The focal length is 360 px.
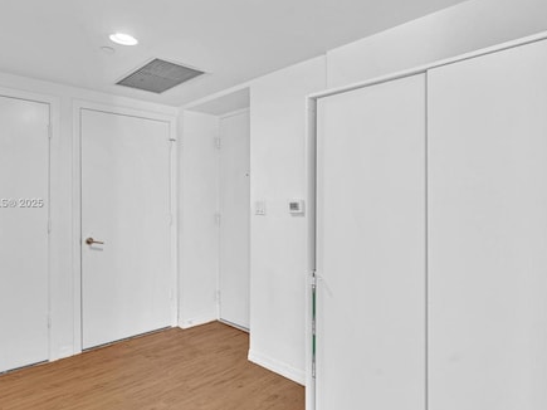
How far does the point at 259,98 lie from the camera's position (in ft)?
10.4

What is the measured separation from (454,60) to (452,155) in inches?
14.0

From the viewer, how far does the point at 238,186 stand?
13.3ft

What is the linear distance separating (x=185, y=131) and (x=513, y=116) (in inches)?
135

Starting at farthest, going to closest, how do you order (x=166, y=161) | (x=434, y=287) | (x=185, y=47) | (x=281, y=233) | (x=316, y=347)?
1. (x=166, y=161)
2. (x=281, y=233)
3. (x=185, y=47)
4. (x=316, y=347)
5. (x=434, y=287)

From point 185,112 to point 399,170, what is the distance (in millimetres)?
3105

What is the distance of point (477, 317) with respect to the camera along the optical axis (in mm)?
1306

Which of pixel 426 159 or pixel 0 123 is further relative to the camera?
pixel 0 123

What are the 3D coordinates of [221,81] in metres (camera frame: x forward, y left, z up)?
(3.22, 0.45, 1.09)

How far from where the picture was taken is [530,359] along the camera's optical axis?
1.18 m

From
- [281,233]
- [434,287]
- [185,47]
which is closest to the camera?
[434,287]

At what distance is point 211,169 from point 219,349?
1.98 meters

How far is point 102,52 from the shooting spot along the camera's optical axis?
256 centimetres

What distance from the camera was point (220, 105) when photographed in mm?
3827

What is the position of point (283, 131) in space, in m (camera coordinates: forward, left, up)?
(2.96, -0.08, 0.60)

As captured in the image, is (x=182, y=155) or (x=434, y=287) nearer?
(x=434, y=287)

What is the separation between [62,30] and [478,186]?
2.45 m

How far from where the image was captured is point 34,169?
3.20m

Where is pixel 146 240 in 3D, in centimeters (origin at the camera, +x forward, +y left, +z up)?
(387, 134, -38)

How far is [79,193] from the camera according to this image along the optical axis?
11.3 feet

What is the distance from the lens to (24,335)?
124 inches

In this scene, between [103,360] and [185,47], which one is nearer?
[185,47]

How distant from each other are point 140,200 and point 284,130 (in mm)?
1816
